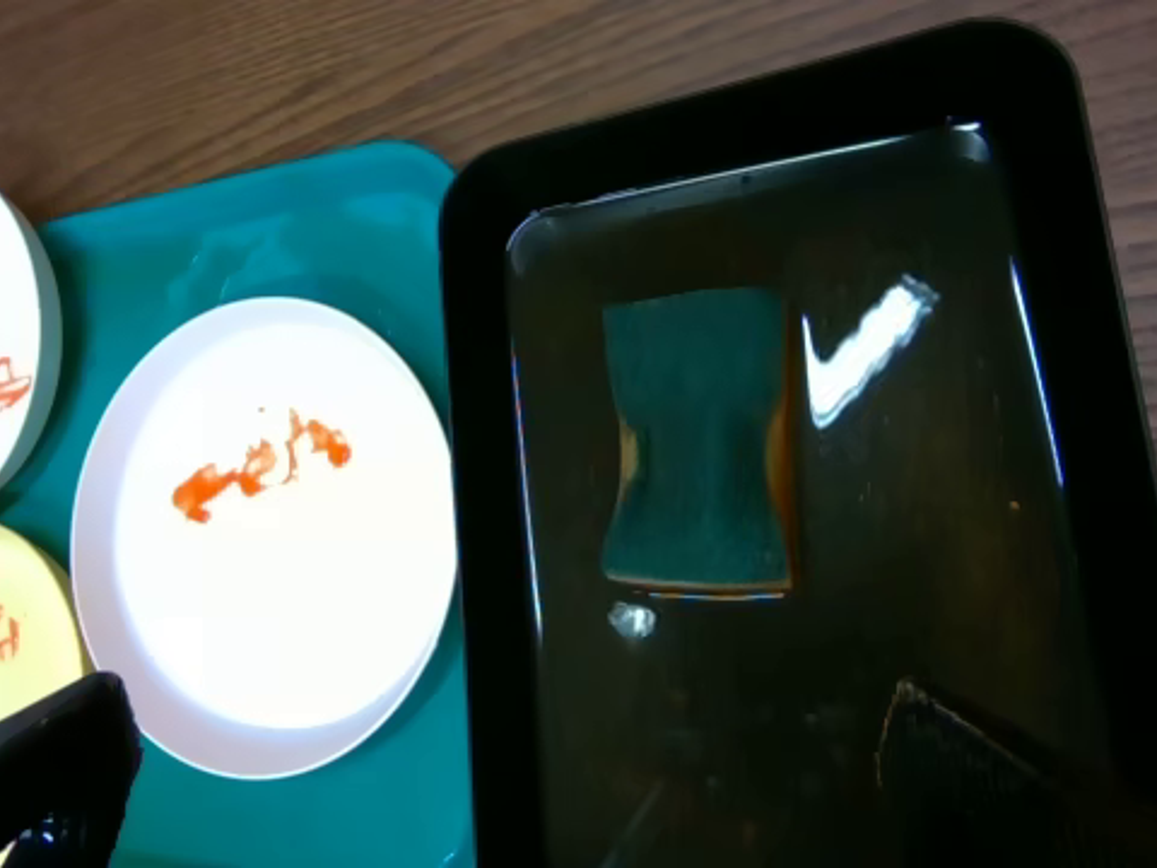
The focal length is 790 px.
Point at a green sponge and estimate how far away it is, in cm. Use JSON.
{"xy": [700, 444], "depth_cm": 24.6}
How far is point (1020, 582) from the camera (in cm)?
22.5
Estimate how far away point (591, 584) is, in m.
0.27
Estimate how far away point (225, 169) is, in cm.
36.4
